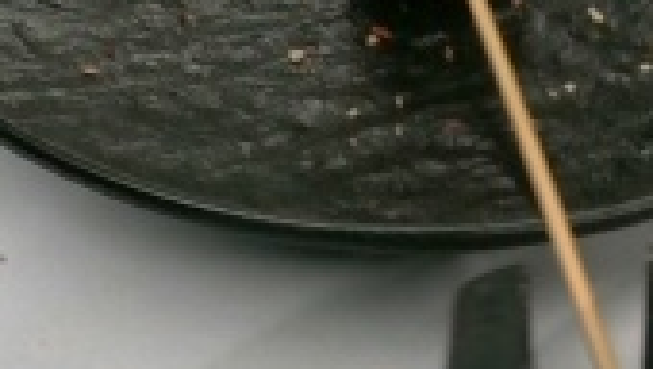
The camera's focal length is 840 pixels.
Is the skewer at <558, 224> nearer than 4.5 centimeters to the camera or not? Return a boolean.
False
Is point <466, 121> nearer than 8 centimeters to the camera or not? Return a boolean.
False
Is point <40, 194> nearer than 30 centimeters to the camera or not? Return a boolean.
True
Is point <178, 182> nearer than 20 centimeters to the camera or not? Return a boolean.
True
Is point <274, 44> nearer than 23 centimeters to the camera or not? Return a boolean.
True
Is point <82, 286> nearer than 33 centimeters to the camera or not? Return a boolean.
True
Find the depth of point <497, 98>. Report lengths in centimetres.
12.6 centimeters.
